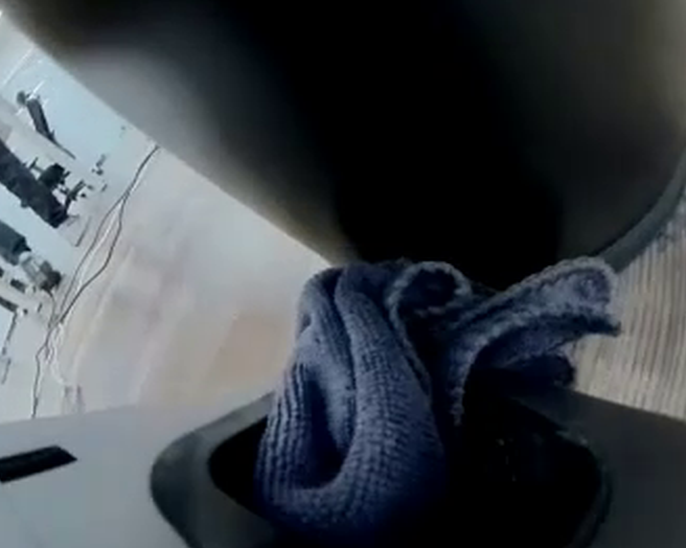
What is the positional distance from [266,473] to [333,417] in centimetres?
2.0

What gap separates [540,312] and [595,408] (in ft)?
0.099

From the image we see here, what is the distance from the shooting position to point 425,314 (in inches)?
3.58

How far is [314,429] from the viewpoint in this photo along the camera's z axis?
0.074m

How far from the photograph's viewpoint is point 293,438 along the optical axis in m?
0.072

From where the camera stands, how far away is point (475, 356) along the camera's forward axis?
0.082 m

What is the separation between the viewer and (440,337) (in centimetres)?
8.8

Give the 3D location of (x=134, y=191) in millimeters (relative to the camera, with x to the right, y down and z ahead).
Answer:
(-509, -178, 691)

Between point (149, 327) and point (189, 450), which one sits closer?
point (189, 450)

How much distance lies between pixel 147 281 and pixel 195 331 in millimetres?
172

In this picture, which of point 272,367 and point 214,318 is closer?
point 272,367

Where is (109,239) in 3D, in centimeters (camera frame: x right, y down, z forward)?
(-51.7, -5.5, 63.2)

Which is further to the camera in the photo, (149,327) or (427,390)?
(149,327)

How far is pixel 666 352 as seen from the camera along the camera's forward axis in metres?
0.074

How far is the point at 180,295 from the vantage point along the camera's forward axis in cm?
29.2

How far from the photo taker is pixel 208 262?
285mm

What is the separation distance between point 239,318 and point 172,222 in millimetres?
247

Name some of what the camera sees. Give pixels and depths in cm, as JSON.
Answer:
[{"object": "cloth", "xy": [367, 398], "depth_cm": 7.1}]
